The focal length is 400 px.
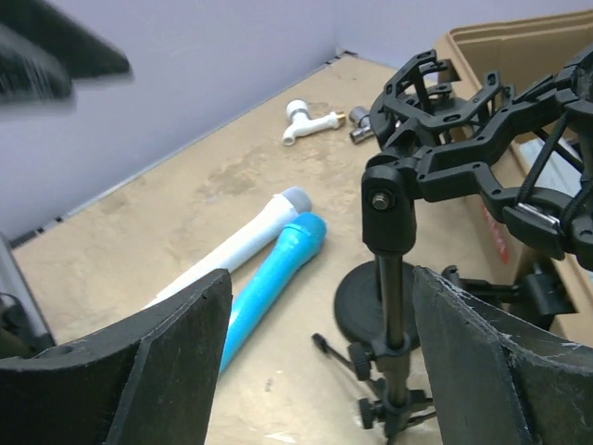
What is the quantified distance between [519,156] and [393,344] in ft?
0.563

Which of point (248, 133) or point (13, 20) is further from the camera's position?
point (248, 133)

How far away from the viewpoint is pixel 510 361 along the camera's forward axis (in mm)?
73

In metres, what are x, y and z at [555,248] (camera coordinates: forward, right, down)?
(0.092, 0.063, 0.006)

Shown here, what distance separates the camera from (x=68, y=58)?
23.4 centimetres

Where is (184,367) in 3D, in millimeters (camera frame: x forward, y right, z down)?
(100, -27, 36)

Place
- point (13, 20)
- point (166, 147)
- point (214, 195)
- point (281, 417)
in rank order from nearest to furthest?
1. point (13, 20)
2. point (281, 417)
3. point (214, 195)
4. point (166, 147)

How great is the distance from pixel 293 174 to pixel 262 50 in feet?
1.110

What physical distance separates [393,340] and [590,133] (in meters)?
0.154

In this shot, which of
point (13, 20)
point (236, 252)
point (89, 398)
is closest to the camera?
point (89, 398)

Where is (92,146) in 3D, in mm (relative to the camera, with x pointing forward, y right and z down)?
(682, -334, -124)

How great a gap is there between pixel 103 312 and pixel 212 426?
0.692 feet

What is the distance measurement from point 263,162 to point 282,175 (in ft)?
0.164

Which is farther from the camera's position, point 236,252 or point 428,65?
point 236,252

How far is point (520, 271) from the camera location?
0.251 m

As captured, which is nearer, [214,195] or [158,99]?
[214,195]

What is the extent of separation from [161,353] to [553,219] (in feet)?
0.315

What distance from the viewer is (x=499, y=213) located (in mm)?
107

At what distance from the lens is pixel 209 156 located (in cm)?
67.9

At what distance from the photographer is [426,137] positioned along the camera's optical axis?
0.862ft

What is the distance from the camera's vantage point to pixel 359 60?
829 millimetres

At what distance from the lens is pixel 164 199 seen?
0.620m

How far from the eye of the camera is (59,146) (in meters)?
0.650
